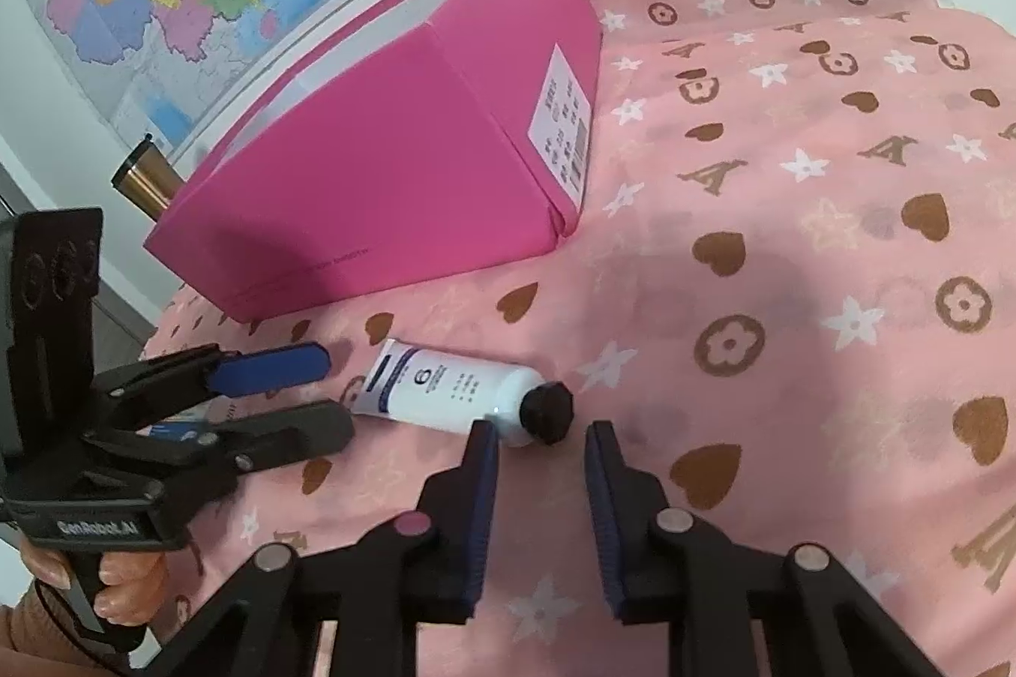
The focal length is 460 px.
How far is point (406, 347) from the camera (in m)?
0.18
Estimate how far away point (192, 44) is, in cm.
37.9
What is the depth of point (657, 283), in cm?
15.3
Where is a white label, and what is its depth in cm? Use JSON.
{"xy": [564, 126], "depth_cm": 19.0}
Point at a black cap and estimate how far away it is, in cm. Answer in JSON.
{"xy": [547, 410], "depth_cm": 12.5}
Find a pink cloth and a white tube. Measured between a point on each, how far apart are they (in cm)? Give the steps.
Pink cloth: at (894, 238), depth ≈ 11.7 cm
White tube: at (455, 399), depth ≈ 14.0 cm
Difference across the image ≈ 15.1 cm
Depth difference = 14.0 - 11.7 = 2.3 cm
Straight-line distance = sqrt(difference across the image^2 + depth difference^2) = sqrt(15.1^2 + 2.3^2) = 15.3 cm
